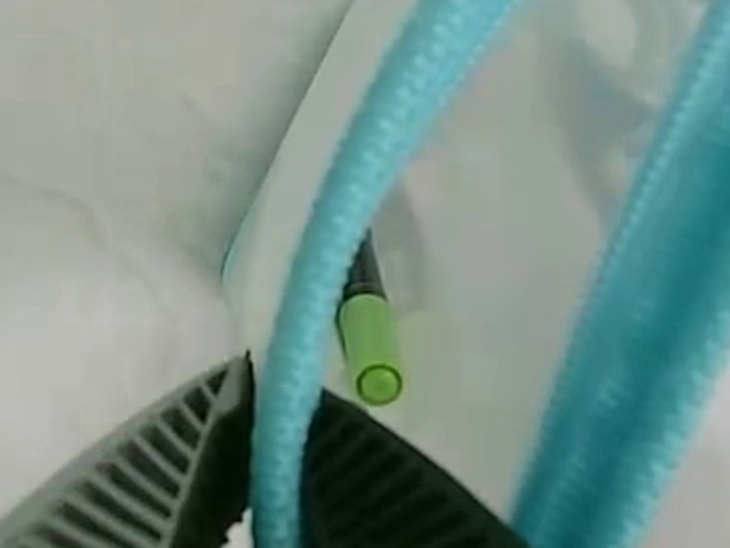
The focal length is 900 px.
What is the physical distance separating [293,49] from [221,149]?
0.137 feet

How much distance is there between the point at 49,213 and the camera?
0.978ft

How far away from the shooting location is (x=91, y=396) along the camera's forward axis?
0.296m

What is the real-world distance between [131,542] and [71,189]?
0.738 feet

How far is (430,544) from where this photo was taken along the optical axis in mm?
97

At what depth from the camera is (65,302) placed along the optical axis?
29.7cm

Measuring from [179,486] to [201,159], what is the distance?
208 mm

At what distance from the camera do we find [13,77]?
0.300 metres

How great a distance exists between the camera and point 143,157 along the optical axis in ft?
0.980

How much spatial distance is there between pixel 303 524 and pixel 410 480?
14 millimetres

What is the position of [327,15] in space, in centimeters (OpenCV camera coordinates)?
(-1.2, -8.7, 29.9)

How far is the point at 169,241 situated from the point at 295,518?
201 mm

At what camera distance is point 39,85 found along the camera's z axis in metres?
0.300

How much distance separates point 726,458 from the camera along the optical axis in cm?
29.9

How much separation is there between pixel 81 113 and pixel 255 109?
6.0 cm

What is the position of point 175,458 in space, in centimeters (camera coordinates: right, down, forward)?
(-2.3, 2.2, 10.9)

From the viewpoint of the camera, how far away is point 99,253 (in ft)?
0.977

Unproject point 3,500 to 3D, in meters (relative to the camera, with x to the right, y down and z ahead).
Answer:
(-0.118, 0.073, 0.295)
